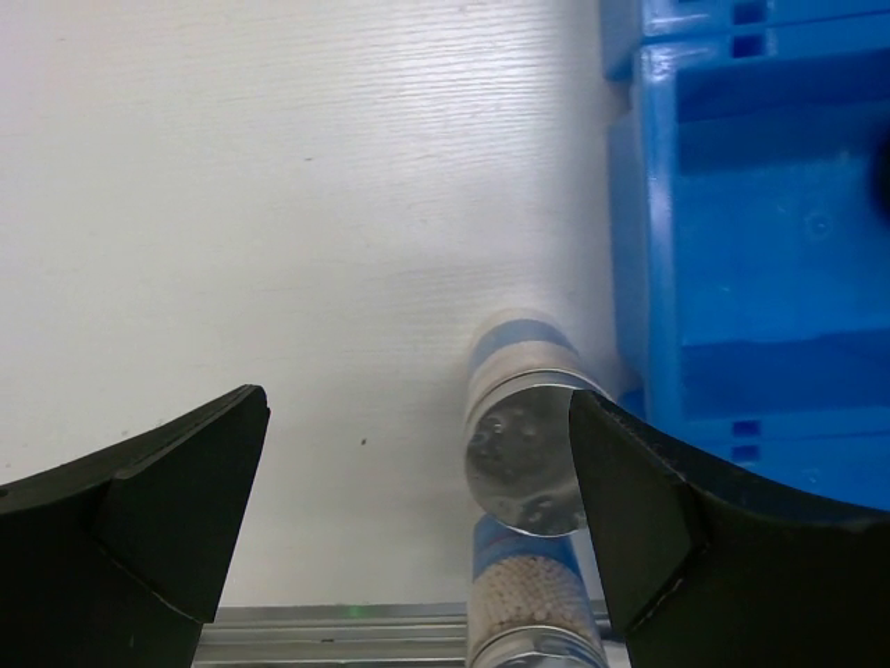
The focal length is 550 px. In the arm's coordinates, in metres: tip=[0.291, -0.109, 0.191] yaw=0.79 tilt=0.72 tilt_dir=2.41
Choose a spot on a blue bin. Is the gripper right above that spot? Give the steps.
Blue bin: pixel (753, 226)
Where the gripper would land: (441, 317)
Error right in the image ≈ 0.174 m
Error up in the image ≈ 0.053 m
Image right, in the arm's axes = (cos(yaw), sin(yaw)) = (cos(0.79), sin(0.79)) = (0.704, 0.710)
Image up, in the arm's axes = (-sin(yaw), cos(yaw)) = (-0.710, 0.704)
Move = error right × image right + error up × image up = 0.174 × (0.704, 0.710) + 0.053 × (-0.710, 0.704) = (0.085, 0.161) m
Goal = tip + move = (0.291, -0.109) + (0.085, 0.161) = (0.376, 0.052) m
Length of the move = √(0.085² + 0.161²) = 0.182 m
Lined up (within 0.02 m)? 0.182 ≥ 0.02, so no
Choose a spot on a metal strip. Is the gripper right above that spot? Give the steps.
Metal strip: pixel (381, 636)
Where the gripper would land: (441, 317)
Error right in the image ≈ -0.043 m
Error up in the image ≈ -0.230 m
Image right, in the arm's axes = (cos(yaw), sin(yaw)) = (cos(0.79), sin(0.79)) = (0.704, 0.710)
Image up, in the arm's axes = (-sin(yaw), cos(yaw)) = (-0.710, 0.704)
Move = error right × image right + error up × image up = -0.043 × (0.704, 0.710) + (-0.230) × (-0.710, 0.704) = (0.133, -0.192) m
Goal = tip + move = (0.291, -0.109) + (0.133, -0.192) = (0.424, -0.301) m
Length of the move = √(0.133² + (-0.192)²) = 0.234 m
Lined up (within 0.02 m)? 0.234 ≥ 0.02, so no
